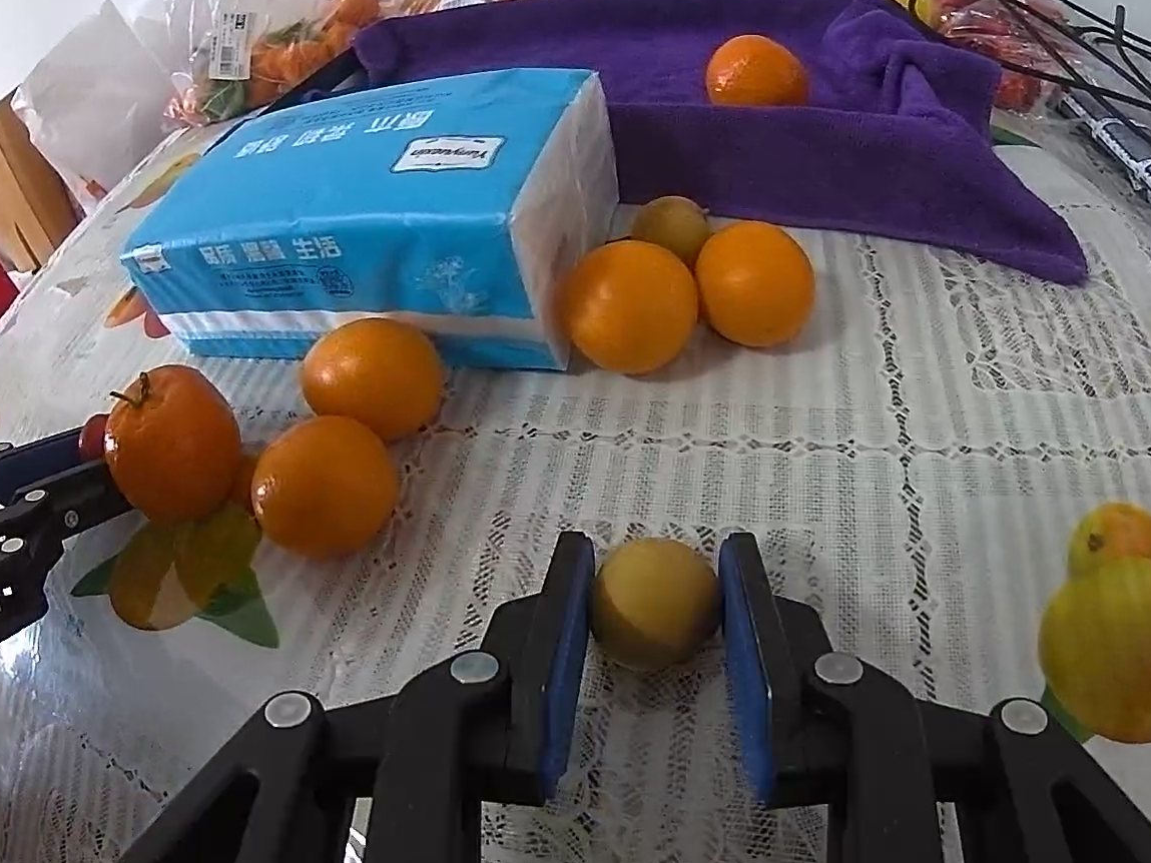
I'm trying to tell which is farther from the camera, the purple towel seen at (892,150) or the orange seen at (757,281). It's the purple towel.
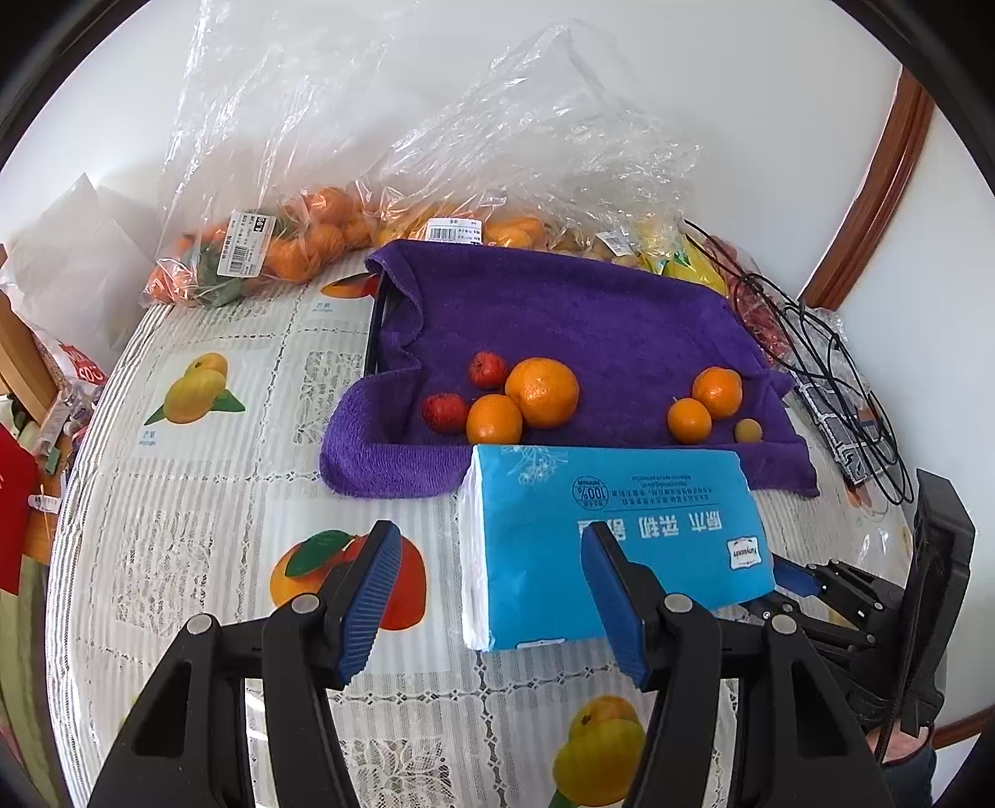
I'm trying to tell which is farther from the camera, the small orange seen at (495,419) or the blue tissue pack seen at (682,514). It's the small orange.
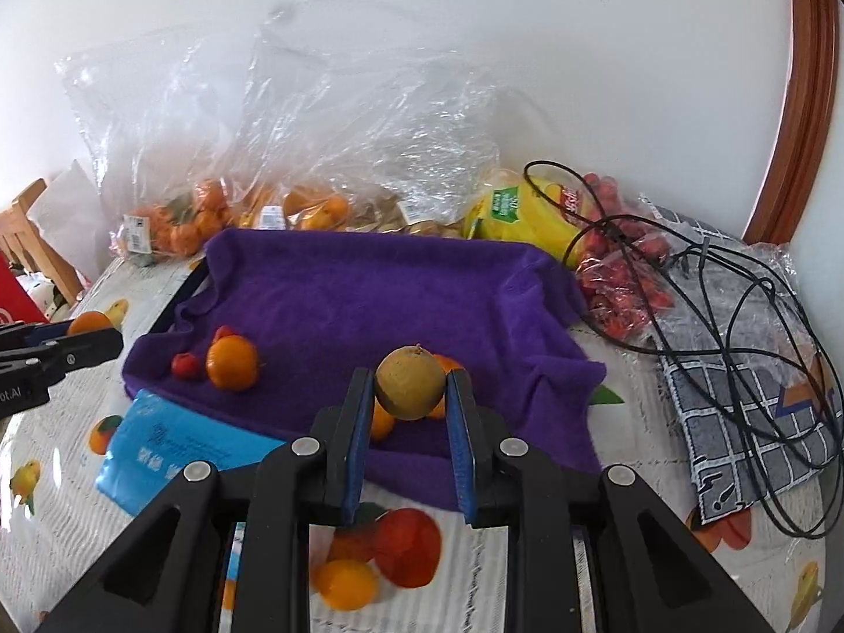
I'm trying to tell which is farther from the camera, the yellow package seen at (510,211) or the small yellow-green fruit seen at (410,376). It's the yellow package.
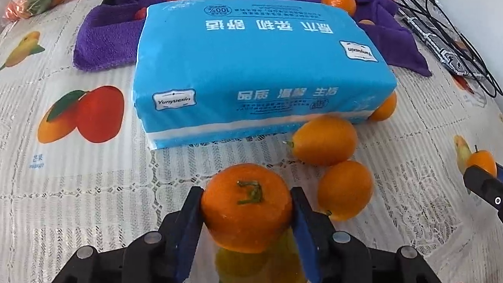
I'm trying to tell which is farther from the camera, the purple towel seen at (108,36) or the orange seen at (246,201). It's the purple towel.
